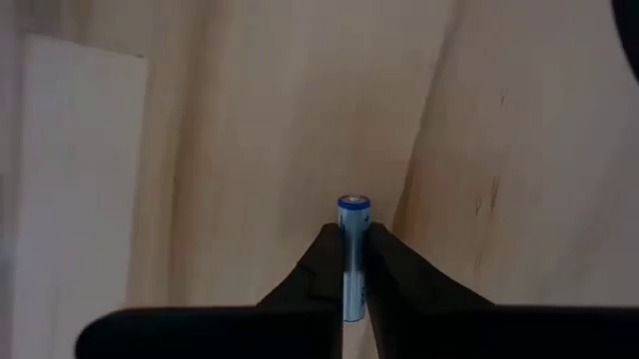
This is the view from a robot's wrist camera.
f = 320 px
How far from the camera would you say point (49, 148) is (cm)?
11.1 cm
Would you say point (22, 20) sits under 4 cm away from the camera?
no
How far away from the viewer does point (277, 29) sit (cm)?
10.1 cm
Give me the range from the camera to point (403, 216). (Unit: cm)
11.1 cm
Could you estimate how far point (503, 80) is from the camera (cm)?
10.2 cm
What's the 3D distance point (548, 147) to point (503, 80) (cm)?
2.7 cm
